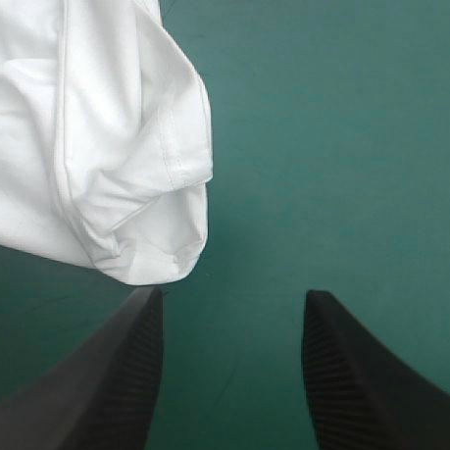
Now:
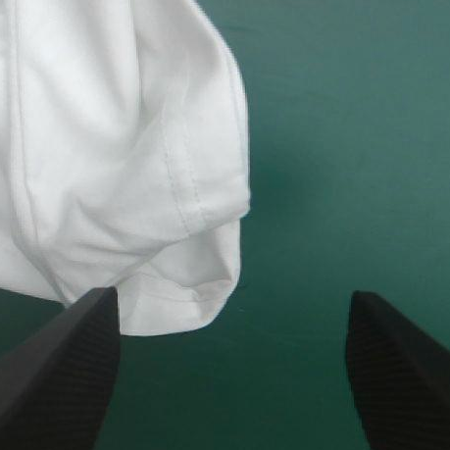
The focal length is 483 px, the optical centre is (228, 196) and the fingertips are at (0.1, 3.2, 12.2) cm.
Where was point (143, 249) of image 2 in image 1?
[144, 196]
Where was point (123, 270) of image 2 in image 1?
[129, 213]
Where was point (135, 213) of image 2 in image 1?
[139, 170]
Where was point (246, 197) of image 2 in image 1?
[210, 165]
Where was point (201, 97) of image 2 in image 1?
[182, 99]
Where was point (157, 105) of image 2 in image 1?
[153, 109]
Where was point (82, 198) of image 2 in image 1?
[103, 167]
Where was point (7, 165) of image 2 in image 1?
[52, 153]
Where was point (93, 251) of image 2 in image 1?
[110, 199]
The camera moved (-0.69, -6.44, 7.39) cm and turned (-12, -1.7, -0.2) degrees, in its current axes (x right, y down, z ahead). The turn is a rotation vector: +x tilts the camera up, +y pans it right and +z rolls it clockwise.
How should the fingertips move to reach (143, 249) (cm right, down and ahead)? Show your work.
Match in image 1: (144, 196)
Lens distortion: small
Without the rotation = (144, 196) rotated by (12, 1.7, 0.2) degrees = (157, 93)
Shift in y = 93 − 249 = -156 px
Pixels from centre = 93 − 196 = -103 px
Depth = (focal length × move down − pixels from centre × move ahead) ÷ shift = (483 × (-6.44) − (-103) × 7.39) ÷ (-156) = (-3110.52 − (-761.17)) ÷ (-156) = -2349.35 ÷ (-156) = 15.1 cm
Right of the camera = (x − centre x) × depth ÷ focal length = (143 − 228) × 15.1 ÷ 483 = -2.7 cm
Down from the camera = (y − centre y) × depth ÷ focal length = (249 − 196) × 15.1 ÷ 483 = 1.7 cm
From the fingertips = (right, down, depth) − fingertips = (-2.7, 1.7, 15.1) − (0.1, 3.2, 12.2) = (-2.8, -1.5, 2.9) cm
Would closing now pinch that exact spot? no
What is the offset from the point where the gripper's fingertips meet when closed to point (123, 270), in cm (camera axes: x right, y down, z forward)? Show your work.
Match in image 1: (129, 213)
Lens distortion: small
Without the rotation = (129, 213) rotated by (12, 1.7, 0.2) degrees = (143, 111)
Shift in y = 111 − 270 = -159 px
Pixels from centre = 111 − 196 = -85 px
Depth = (focal length × move down − pixels from centre × move ahead) ÷ shift = (483 × (-6.44) − (-85) × 7.39) ÷ (-159) = (-3110.52 − (-628.15)) ÷ (-159) = -2482.37 ÷ (-159) = 15.6 cm
Right of the camera = (x − centre x) × depth ÷ focal length = (123 − 228) × 15.6 ÷ 483 = -3.4 cm
Down from the camera = (y − centre y) × depth ÷ focal length = (270 − 196) × 15.6 ÷ 483 = 2.4 cm
From the fingertips = (right, down, depth) − fingertips = (-3.4, 2.4, 15.6) − (0.1, 3.2, 12.2) = (-3.5, -0.8, 3.4) cm
Would closing now pinch that exact spot? no
